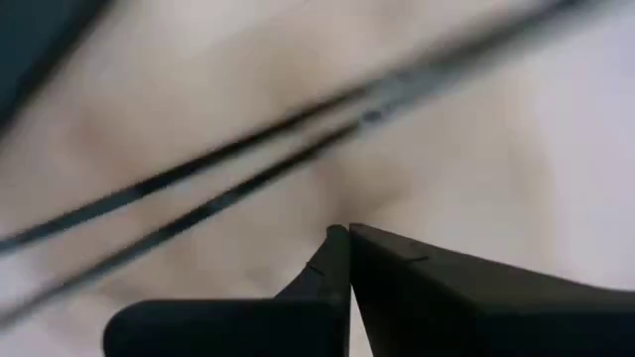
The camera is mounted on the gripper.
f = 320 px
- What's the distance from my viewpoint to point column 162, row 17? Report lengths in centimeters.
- 8.8 cm
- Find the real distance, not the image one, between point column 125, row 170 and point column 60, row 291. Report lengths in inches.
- 2.0 in
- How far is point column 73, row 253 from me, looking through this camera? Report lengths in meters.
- 0.105 m
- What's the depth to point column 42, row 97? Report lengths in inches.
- 3.6 in
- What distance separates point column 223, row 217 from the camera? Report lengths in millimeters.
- 108 mm
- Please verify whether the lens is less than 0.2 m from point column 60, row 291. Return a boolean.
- true
